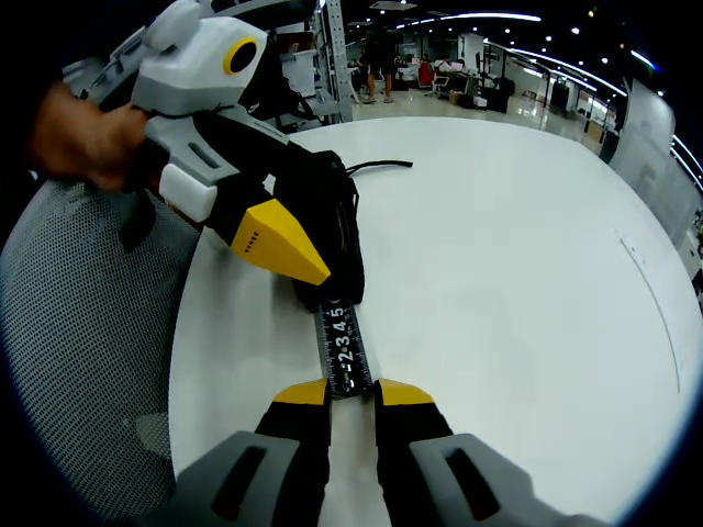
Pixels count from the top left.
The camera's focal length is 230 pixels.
50 centimetres — is the spot at <542, 168> closer than that to the camera? Yes or no?
=> yes
Out of the spot at <274, 323> and the spot at <413, 446>, which one is the farther away?
=> the spot at <274, 323>
What's the z-distance of the spot at <242, 269> from the camera? Write numbers in words.
=> nineteen centimetres
Work out how far the spot at <216, 366> is from the camera's viewpoint. Write numbers in words.
=> thirteen centimetres
please estimate depth for the spot at <189, 369>
Write numbers in words.
=> thirteen centimetres
Estimate the distance from the camera to the spot at <286, 137>. Write numbers in words.
=> seventeen centimetres
